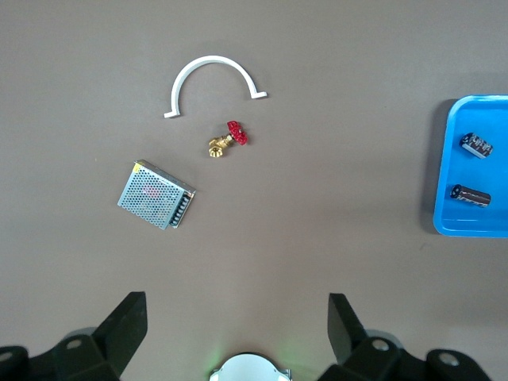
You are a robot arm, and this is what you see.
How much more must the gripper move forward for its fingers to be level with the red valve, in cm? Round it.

about 42 centimeters

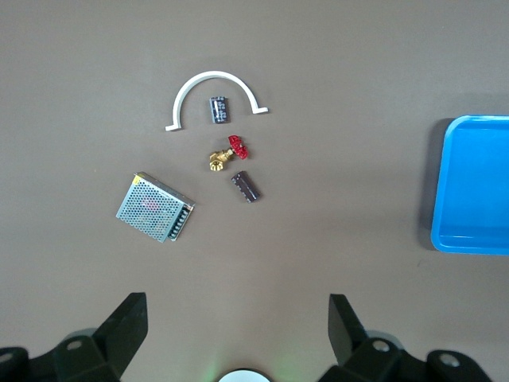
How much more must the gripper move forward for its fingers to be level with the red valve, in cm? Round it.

about 42 centimeters

